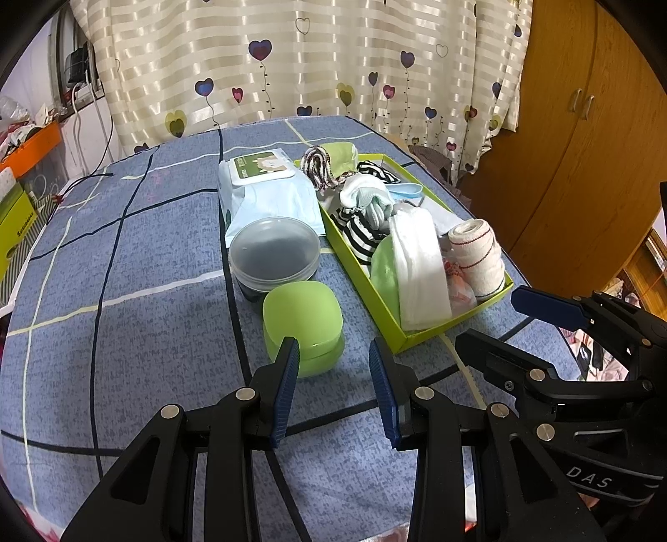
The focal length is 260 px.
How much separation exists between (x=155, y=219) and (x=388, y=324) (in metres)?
0.325

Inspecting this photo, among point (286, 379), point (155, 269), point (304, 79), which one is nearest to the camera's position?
point (286, 379)

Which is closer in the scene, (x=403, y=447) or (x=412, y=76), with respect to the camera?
(x=403, y=447)

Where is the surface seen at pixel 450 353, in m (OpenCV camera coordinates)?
(0.105, 0.065, 0.203)

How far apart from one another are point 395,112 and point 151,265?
855mm

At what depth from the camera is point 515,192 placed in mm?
777

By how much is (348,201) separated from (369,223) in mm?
34

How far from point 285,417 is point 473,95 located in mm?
1045

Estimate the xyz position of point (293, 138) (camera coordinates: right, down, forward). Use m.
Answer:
(-0.079, -0.296, 0.474)

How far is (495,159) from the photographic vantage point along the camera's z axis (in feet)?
2.627

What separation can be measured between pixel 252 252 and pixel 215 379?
0.104 metres

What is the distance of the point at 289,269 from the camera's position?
17.9cm

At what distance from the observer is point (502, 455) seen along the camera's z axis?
0.044m

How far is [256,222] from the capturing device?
20.3 centimetres

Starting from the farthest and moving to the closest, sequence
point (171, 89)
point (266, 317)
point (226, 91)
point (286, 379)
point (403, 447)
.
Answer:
1. point (226, 91)
2. point (171, 89)
3. point (266, 317)
4. point (286, 379)
5. point (403, 447)

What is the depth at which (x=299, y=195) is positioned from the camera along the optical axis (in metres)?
0.236

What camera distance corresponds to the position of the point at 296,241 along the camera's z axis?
0.197 m

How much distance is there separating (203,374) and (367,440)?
135 millimetres

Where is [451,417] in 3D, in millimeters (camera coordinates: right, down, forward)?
(36, 42, 64)

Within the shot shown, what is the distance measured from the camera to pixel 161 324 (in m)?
0.198

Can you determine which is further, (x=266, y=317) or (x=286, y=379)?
(x=266, y=317)

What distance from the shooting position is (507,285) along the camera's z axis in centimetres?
22.5

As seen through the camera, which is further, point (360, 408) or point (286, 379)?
point (360, 408)
